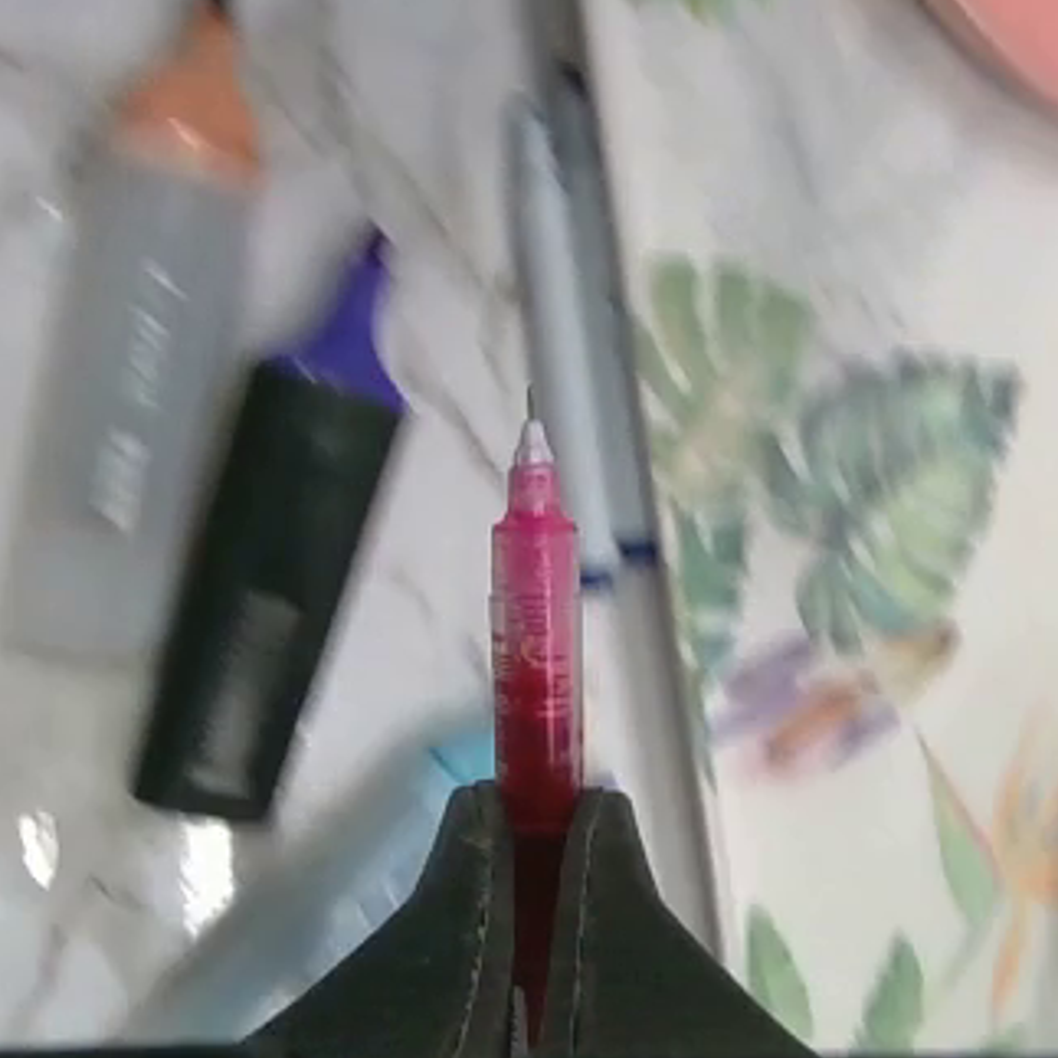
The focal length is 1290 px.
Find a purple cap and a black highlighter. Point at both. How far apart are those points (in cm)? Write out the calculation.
Purple cap: at (348, 316), depth ≈ 20.3 cm
Black highlighter: at (257, 627), depth ≈ 20.4 cm
Offset across the image ≈ 5.1 cm
Depth offset = 20.4 - 20.3 = 0.1 cm
Total distance = √(offset across the image² + depth offset²) = √(5.1² + 0.1²) = 5.1 cm
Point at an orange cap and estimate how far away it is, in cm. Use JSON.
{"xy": [194, 93], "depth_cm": 18.8}
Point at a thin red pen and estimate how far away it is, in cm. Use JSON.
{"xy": [535, 610], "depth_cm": 13.3}
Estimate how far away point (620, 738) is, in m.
0.25
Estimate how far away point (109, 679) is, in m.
0.21
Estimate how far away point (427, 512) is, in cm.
22.7
